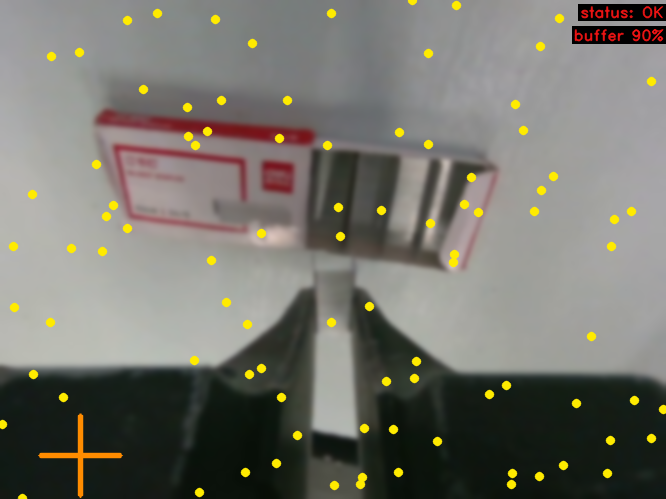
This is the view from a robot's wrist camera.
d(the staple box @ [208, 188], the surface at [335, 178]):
4.1cm
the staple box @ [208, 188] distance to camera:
13.0cm
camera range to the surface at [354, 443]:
23.5cm
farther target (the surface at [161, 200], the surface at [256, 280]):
the surface at [256, 280]
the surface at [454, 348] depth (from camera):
17.9cm
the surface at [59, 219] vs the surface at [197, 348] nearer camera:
the surface at [59, 219]
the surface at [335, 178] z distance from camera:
12.9cm
